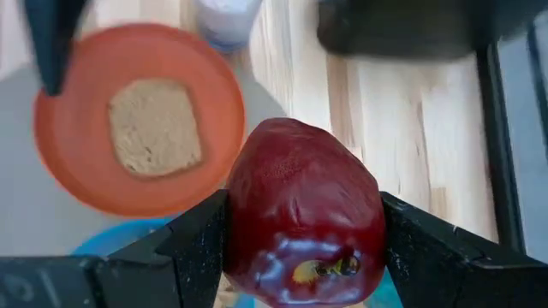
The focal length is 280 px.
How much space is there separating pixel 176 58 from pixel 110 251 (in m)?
0.203

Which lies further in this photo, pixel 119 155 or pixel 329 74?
pixel 329 74

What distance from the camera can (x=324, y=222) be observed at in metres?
0.077

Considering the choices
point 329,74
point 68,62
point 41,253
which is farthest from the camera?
point 329,74

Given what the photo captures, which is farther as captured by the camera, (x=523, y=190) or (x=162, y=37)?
(x=523, y=190)

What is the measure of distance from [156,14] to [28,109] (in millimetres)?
168

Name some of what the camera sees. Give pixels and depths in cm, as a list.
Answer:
- small red fruit (299, 213): 7.7 cm

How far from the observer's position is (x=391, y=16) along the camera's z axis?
281mm

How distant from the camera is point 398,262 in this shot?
0.280 feet

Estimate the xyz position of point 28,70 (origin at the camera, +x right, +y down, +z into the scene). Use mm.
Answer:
(-261, -90, 287)

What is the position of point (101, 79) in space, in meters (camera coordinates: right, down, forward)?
(-0.185, -0.080, 0.286)

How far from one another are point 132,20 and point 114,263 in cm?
35.1

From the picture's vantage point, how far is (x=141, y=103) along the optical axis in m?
0.287

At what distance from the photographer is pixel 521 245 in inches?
14.02

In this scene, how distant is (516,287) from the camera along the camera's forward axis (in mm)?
49

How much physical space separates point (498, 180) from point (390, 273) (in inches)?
15.04

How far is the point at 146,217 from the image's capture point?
26.3 centimetres

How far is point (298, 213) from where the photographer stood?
0.253ft
